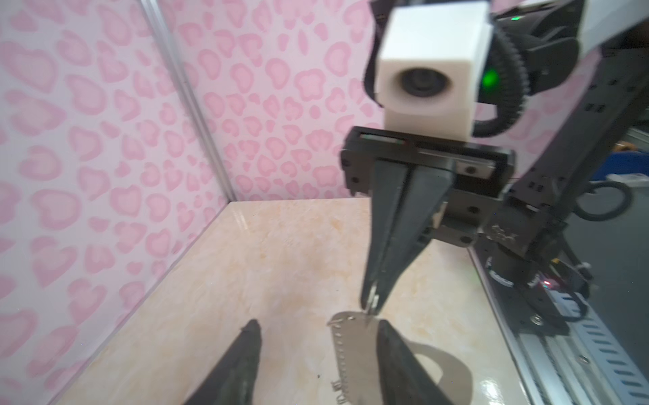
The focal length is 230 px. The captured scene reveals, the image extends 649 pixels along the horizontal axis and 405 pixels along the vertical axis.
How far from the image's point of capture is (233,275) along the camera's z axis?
0.536m

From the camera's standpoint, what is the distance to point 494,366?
0.311 metres

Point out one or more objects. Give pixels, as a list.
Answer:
- keyring (354,346)

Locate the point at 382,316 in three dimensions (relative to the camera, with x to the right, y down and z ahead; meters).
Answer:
(0.116, 0.186, 0.396)

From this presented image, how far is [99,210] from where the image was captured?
1.582 feet

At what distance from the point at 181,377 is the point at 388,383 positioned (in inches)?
17.36

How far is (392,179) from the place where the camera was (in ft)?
0.445

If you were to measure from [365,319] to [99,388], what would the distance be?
0.527 metres

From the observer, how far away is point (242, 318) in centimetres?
44.2

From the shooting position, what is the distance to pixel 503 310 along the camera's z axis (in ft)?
1.176

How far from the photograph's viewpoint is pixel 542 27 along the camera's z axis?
0.171m

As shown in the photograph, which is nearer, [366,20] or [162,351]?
[162,351]

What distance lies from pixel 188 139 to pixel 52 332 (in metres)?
0.507

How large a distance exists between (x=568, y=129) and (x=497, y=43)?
30.2 cm

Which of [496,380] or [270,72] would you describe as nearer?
[496,380]

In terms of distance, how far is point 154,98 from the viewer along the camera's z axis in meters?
0.608

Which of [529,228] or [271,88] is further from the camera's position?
[271,88]

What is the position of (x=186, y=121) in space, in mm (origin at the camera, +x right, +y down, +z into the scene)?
(-398, -234, 700)
